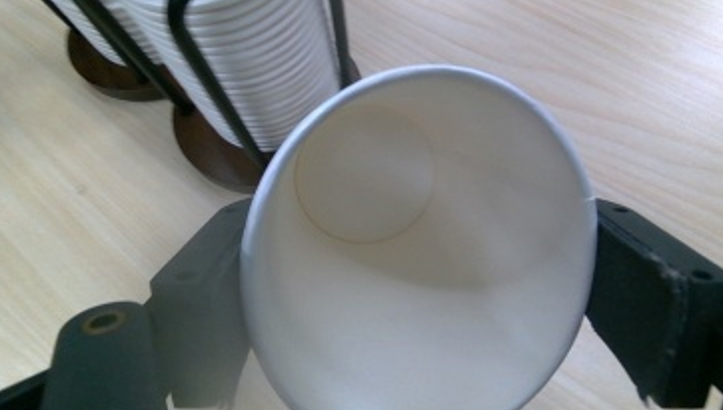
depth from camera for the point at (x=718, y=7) 0.252 meters
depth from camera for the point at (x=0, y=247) 0.237 meters
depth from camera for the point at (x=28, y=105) 0.272 meters
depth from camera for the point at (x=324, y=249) 0.126 meters
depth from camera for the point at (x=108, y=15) 0.181 meters
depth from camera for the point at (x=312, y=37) 0.180 meters
